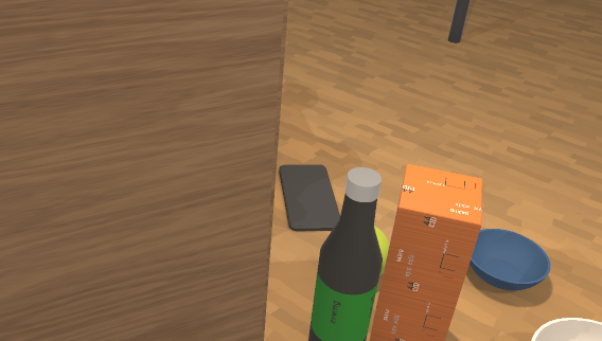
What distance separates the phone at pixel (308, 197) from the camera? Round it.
~0.90 m
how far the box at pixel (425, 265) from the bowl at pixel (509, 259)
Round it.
~0.27 m
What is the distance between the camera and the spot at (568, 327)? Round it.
~0.69 m
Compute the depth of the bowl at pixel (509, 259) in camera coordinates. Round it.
~0.83 m
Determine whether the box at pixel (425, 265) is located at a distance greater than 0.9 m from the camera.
No
